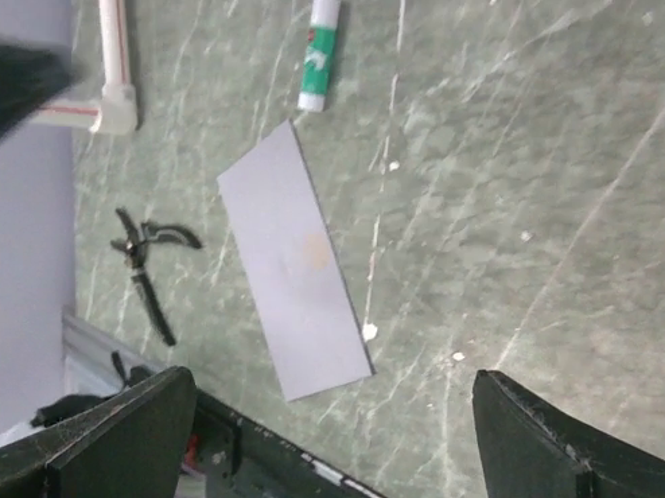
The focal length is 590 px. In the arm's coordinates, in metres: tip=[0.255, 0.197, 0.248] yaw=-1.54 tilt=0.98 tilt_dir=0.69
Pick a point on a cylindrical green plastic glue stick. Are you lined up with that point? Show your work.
Cylindrical green plastic glue stick: at (327, 34)
Spot straight below the gripper: (639, 291)
Gap right in the image ≈ -0.219 m
Gap up in the image ≈ 0.175 m
Image right, in the arm's axes = (cos(yaw), sin(yaw)) = (cos(-1.54), sin(-1.54)) = (0.031, -1.000)
Image up, in the arm's axes = (-sin(yaw), cos(yaw)) = (1.000, 0.031)
Move = gap right × image right + gap up × image up = -0.219 × (0.031, -1.000) + 0.175 × (1.000, 0.031) = (0.168, 0.224) m
New position = tip + move = (0.255, 0.197) + (0.168, 0.224) = (0.423, 0.421) m
Length of the move = √(0.168² + 0.224²) = 0.280 m
Lined up (within 0.02 m)? 0.280 ≥ 0.02, so no
